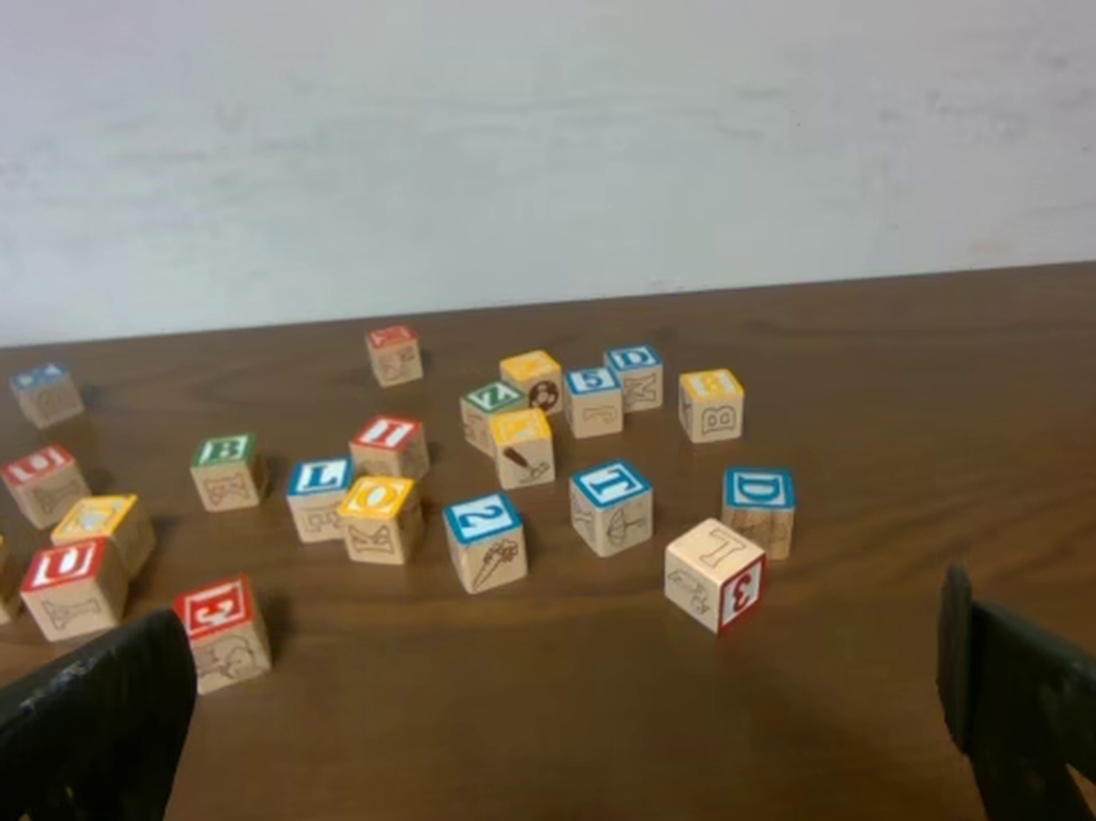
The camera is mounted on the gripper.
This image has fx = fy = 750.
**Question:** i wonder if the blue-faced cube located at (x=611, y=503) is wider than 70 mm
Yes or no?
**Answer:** no

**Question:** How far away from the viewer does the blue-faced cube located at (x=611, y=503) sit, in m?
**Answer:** I'd estimate 0.341 m.

